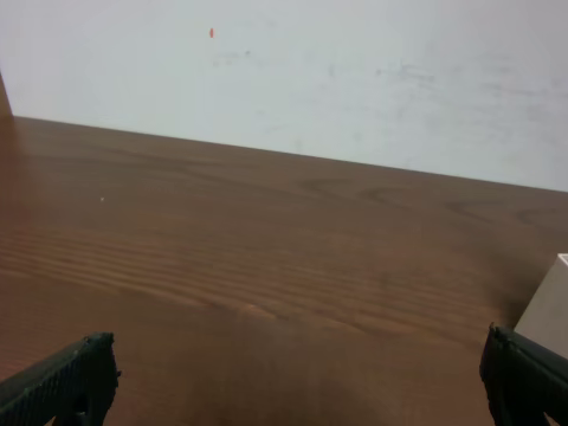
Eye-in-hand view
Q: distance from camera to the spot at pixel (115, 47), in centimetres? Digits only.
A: 58.5
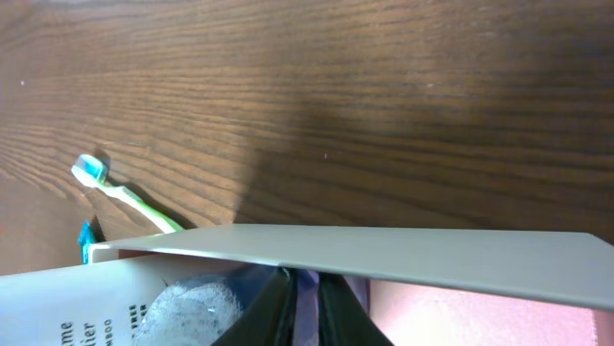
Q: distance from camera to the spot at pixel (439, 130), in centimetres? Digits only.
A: 15.1
